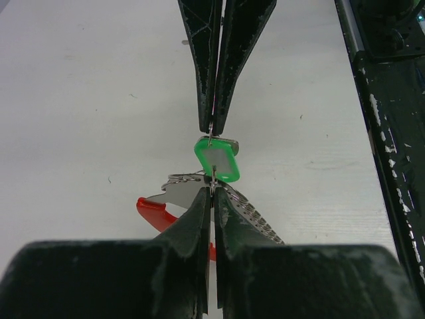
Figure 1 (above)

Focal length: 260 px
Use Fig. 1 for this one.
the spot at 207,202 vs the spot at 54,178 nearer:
the spot at 207,202
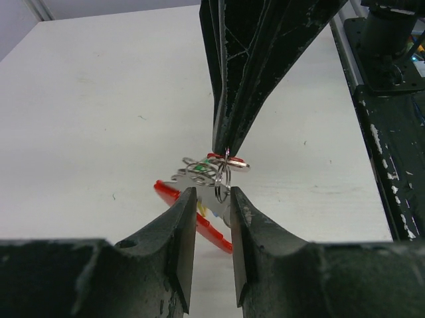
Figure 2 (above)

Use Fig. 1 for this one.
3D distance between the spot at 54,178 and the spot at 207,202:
0.301 metres
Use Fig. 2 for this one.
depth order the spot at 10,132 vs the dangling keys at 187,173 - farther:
the spot at 10,132
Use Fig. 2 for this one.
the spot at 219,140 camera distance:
0.123 metres
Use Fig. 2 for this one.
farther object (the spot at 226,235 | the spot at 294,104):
the spot at 294,104
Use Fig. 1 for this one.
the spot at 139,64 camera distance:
0.416 metres
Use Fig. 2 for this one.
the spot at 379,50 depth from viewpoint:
0.377 metres
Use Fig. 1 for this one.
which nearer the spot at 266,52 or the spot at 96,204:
the spot at 96,204
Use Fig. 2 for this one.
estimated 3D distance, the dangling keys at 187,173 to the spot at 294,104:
0.256 metres
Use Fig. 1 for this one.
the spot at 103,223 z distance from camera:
0.292 metres
